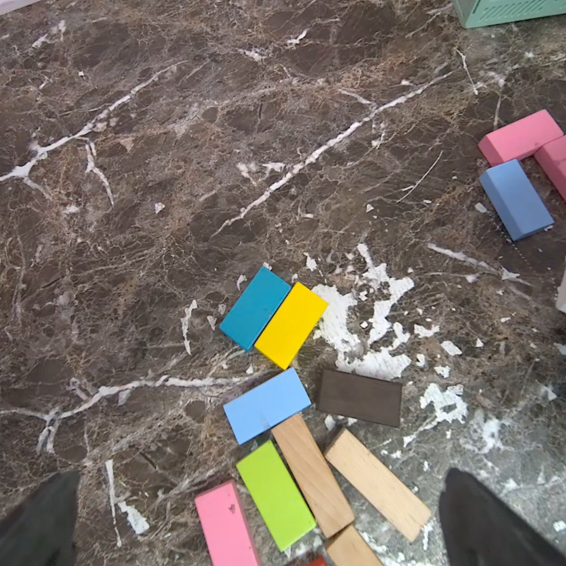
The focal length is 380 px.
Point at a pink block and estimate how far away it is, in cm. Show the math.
Pixel: (234, 557)
Opposite edges: (207, 546), (250, 533)
Size in the image = sqrt((250 - 207)^2 + (546 - 533)^2) = 45 px
True size ≈ 3.0 cm
Distance from the camera = focal length * true size / size in the image = 380 * 3.0 / 45 = 25.3 cm
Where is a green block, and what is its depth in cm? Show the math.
Pixel: (268, 481)
Opposite edges: (257, 506), (296, 485)
Size in the image = sqrt((296 - 257)^2 + (506 - 485)^2) = 44 px
True size ≈ 3.0 cm
Distance from the camera = focal length * true size / size in the image = 380 * 3.0 / 44 = 25.9 cm
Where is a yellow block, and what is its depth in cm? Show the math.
Pixel: (302, 308)
Opposite edges: (269, 359), (313, 293)
Size in the image = sqrt((313 - 269)^2 + (359 - 293)^2) = 79 px
True size ≈ 5.9 cm
Distance from the camera = focal length * true size / size in the image = 380 * 5.9 / 79 = 28.4 cm
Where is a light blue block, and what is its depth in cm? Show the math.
Pixel: (276, 398)
Opposite edges: (231, 426), (302, 385)
Size in the image = sqrt((302 - 231)^2 + (426 - 385)^2) = 82 px
True size ≈ 5.9 cm
Distance from the camera = focal length * true size / size in the image = 380 * 5.9 / 82 = 27.3 cm
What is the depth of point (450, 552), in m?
0.096
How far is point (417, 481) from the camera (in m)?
0.279
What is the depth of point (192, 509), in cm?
28.1
